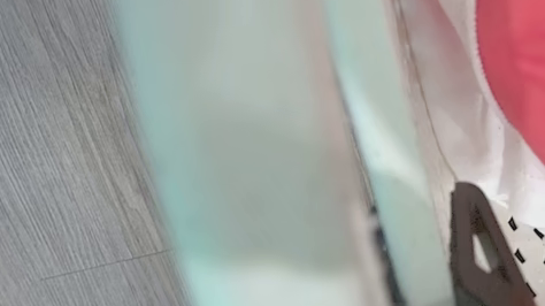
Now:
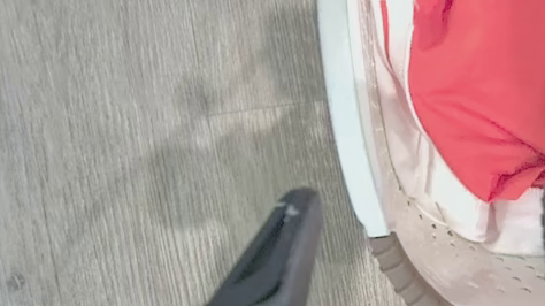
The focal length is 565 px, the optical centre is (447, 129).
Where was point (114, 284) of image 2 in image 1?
out of view
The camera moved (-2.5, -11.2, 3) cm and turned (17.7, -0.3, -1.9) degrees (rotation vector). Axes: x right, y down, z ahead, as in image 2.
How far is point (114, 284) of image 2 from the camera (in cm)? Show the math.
In image 1: out of view, so can't triangulate
Depth ~ 34.0 cm
